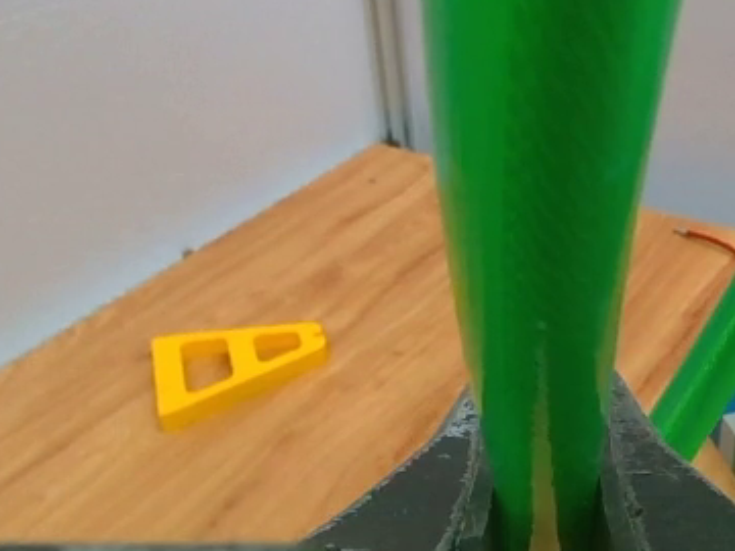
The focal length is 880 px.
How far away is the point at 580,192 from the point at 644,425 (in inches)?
2.04

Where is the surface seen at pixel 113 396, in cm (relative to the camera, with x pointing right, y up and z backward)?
(-18.0, -8.9, -69.9)

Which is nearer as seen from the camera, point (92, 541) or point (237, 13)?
point (92, 541)

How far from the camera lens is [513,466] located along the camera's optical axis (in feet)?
0.316

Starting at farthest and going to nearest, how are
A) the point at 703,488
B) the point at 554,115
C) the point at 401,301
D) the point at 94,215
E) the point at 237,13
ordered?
1. the point at 237,13
2. the point at 94,215
3. the point at 401,301
4. the point at 703,488
5. the point at 554,115

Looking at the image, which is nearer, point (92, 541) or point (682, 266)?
point (92, 541)

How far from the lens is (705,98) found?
79.4cm

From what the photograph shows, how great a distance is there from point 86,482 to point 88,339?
0.170 metres

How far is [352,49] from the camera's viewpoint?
0.986 metres

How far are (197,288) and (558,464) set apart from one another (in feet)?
2.410

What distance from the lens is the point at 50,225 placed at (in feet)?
2.536

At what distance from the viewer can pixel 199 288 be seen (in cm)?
81.1

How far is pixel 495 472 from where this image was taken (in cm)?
9.8

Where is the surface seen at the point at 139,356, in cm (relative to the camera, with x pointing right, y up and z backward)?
(-17.1, -6.3, -73.8)

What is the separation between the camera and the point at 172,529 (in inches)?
22.72

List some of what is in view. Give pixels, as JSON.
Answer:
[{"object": "green cable lock", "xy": [556, 88]}]

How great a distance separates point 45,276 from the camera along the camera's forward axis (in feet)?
2.565

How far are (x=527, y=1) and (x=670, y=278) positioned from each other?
2.338ft
